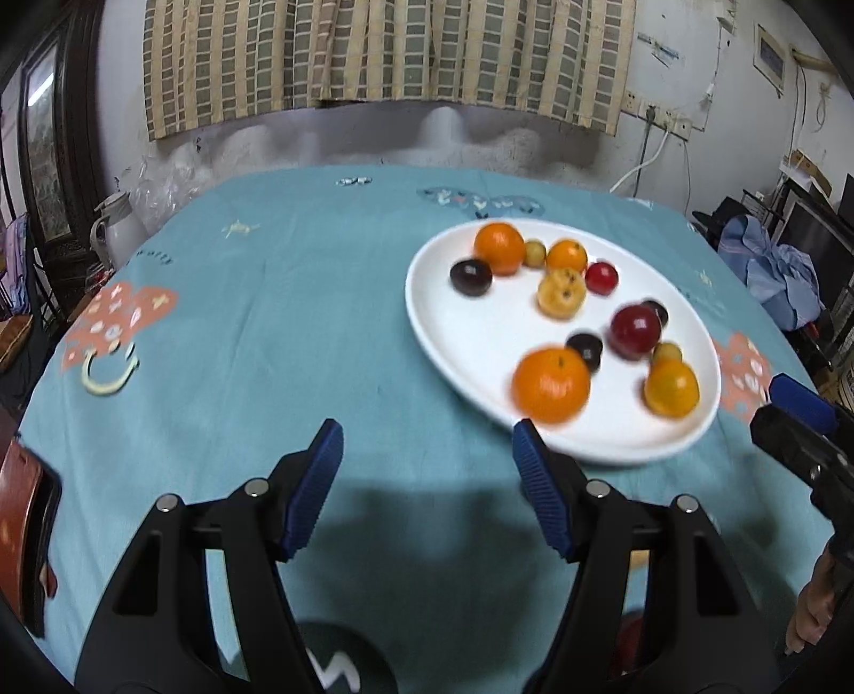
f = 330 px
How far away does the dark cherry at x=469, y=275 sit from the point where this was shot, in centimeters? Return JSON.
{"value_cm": 24.1}

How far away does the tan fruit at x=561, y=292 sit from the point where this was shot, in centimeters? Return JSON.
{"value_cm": 22.6}

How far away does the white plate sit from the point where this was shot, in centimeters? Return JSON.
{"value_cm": 22.1}

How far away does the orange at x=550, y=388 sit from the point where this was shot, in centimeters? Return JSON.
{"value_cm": 15.8}

